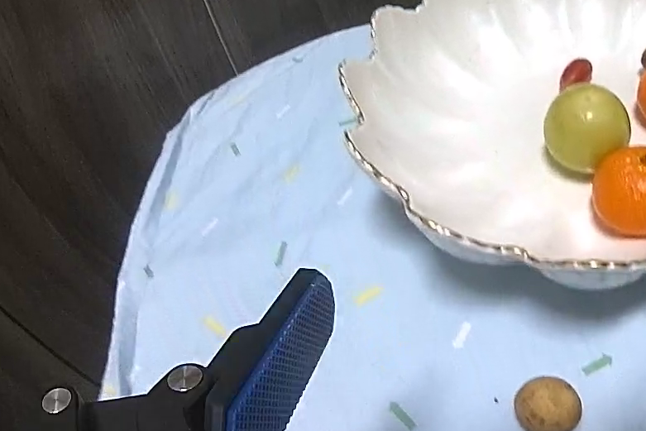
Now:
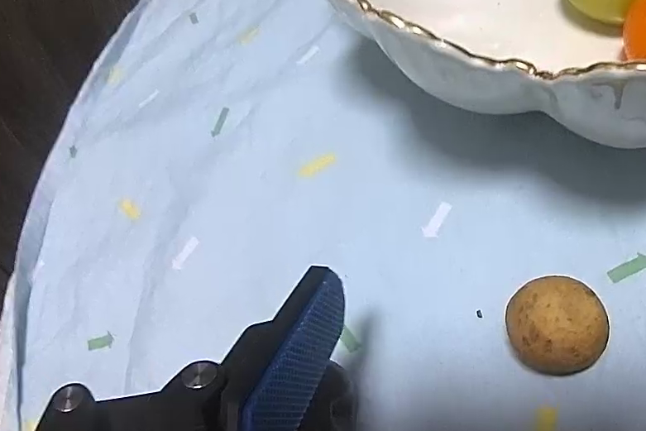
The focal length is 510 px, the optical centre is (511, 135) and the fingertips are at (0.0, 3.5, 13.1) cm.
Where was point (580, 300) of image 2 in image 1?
[562, 392]
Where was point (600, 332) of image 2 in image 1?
[576, 412]
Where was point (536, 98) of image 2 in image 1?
[524, 263]
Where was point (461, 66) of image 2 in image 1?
[465, 246]
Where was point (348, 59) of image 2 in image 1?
[378, 201]
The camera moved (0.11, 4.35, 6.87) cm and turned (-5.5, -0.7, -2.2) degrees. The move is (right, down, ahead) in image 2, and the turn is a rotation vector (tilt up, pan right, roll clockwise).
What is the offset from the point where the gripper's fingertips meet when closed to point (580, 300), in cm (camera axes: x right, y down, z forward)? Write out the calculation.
Match in image 1: (562, 392)
Lens distortion: too large to triangulate
Depth by eye ≈ 12.5 cm
Right of the camera ≈ 1.8 cm
Down from the camera ≈ 4.2 cm
Offset = (right, down, depth) - fingertips = (1.8, 4.2, 12.5) - (0.0, 3.5, 13.1) = (1.8, 0.7, -0.6) cm
Is that point where the fingertips would close? yes
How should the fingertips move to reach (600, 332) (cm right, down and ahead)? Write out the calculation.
Match in image 1: (576, 412)
Lens distortion: too large to triangulate
Depth by eye ≈ 12.3 cm
Right of the camera ≈ 2.3 cm
Down from the camera ≈ 5.1 cm
Offset = (right, down, depth) - fingertips = (2.3, 5.1, 12.3) - (0.0, 3.5, 13.1) = (2.3, 1.6, -0.8) cm
Is that point where the fingertips would close? maybe
